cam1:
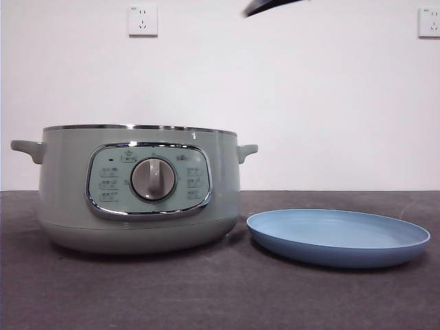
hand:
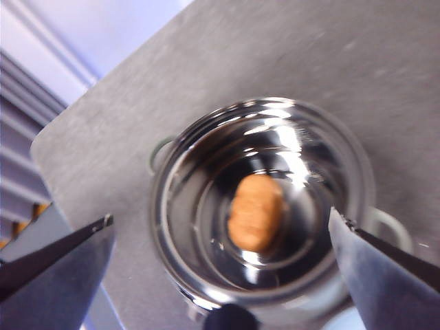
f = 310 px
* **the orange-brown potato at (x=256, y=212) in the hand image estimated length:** 90 millimetres
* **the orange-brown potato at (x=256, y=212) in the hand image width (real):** 62 millimetres
